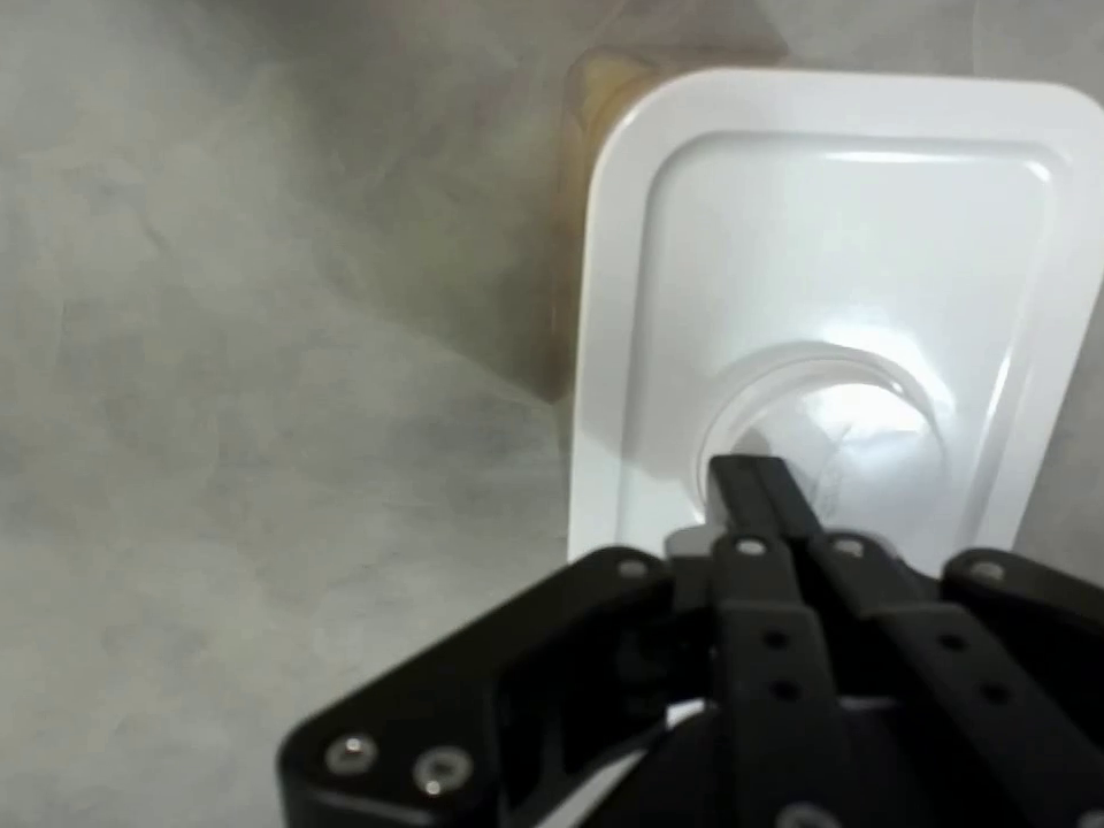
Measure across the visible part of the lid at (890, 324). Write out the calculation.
Real size ≈ 11.0 cm
Edges: (578, 309), (1086, 334)
Size in the image = √((1086 − 578)² + (334 − 309)²) = 509 px
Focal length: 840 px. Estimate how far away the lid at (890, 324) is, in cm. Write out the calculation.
Depth = focal length × real size / size in the image = 840 × 11.0 / 509 = 18.2 cm
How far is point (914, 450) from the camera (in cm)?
17.4
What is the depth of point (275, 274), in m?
0.32
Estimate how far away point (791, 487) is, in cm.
14.9
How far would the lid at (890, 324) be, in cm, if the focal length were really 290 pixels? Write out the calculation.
Depth = focal length × real size / size in the image = 290 × 11.0 / 509 = 6.3 cm
